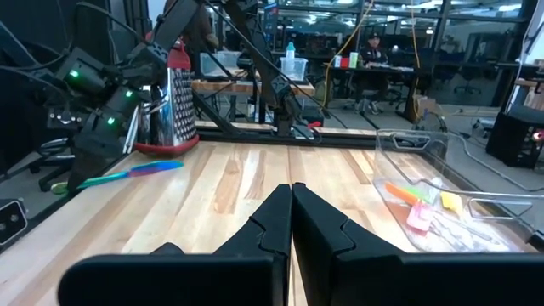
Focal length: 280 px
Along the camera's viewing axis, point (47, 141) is 267 centimeters out.
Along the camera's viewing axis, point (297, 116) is 74 centimeters out.
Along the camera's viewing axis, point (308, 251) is 8 centimeters out.
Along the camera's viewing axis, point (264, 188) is 53 centimeters out.
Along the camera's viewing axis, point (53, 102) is 43 centimeters out.
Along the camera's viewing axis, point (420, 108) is 370 centimeters out.
